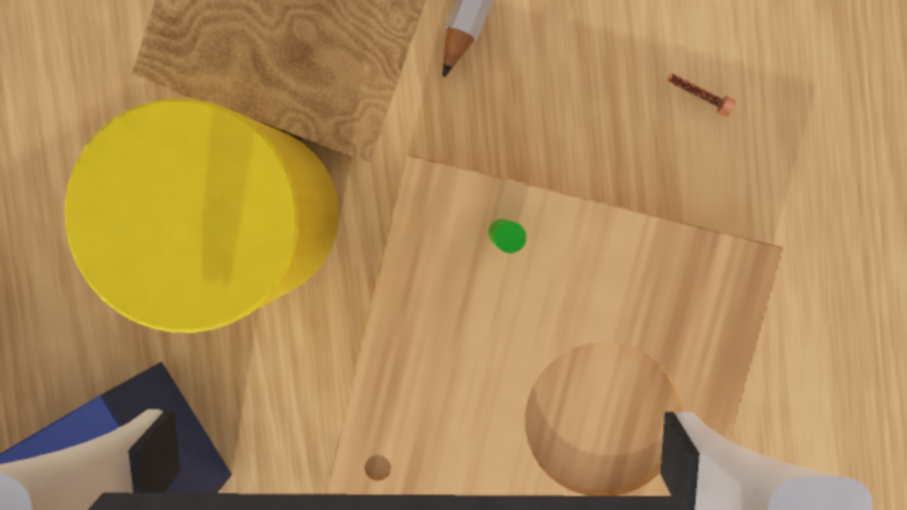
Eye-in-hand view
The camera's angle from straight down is 4 degrees.
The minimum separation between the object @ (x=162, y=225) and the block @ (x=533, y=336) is 1.7 cm.
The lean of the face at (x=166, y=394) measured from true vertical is 0 degrees.
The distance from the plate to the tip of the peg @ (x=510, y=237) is 2.9 cm.
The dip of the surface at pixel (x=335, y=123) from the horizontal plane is 48 degrees.
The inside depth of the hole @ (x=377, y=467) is 0.3 cm.
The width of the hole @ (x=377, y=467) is 0.8 cm.
